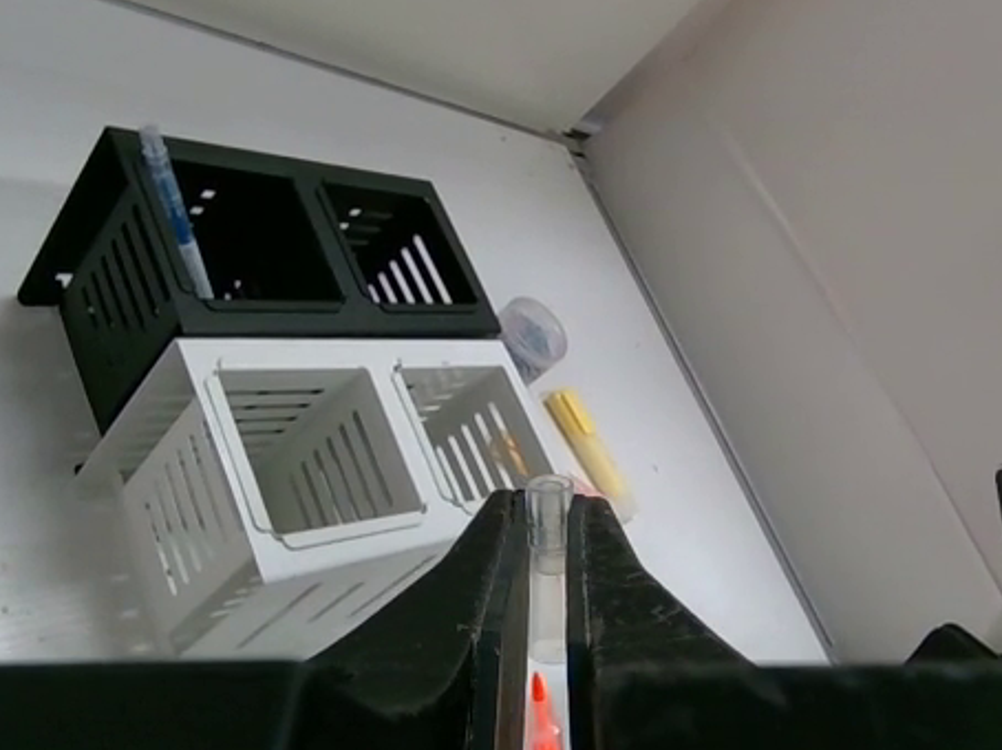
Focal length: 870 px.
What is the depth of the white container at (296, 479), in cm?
42.5
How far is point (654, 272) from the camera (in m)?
1.00
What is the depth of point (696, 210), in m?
0.97
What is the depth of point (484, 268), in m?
0.74
